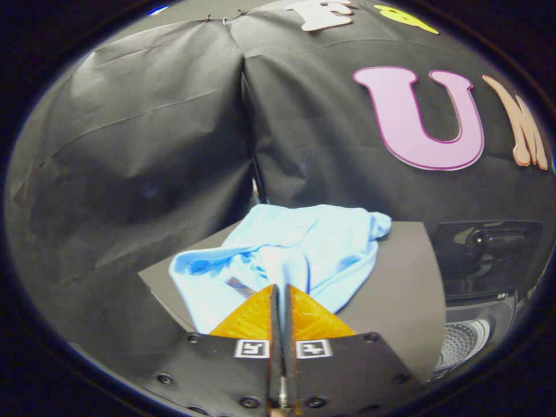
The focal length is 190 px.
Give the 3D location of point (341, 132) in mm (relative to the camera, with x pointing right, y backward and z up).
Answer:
(139, -377, 196)

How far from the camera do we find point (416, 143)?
0.993 ft

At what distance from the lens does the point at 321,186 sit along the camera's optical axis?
45.0cm

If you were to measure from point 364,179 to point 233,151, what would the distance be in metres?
0.33

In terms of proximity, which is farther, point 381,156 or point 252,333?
point 381,156

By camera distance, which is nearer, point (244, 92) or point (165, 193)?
point (165, 193)

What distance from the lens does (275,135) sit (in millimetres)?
453

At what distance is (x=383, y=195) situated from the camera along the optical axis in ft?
1.26

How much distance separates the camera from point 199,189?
1.344 ft

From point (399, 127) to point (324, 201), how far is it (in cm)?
27.5

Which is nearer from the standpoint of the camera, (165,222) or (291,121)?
(165,222)

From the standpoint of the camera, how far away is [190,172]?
384 mm

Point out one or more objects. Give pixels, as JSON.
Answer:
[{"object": "light blue garment", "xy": [293, 243]}, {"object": "perforated drum", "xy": [461, 343]}]

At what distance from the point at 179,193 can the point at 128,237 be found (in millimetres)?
159

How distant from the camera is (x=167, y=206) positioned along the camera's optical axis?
359mm

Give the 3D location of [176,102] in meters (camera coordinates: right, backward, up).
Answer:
(-0.231, -0.320, 0.276)

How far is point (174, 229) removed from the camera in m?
0.37

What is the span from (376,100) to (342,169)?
8.17 inches
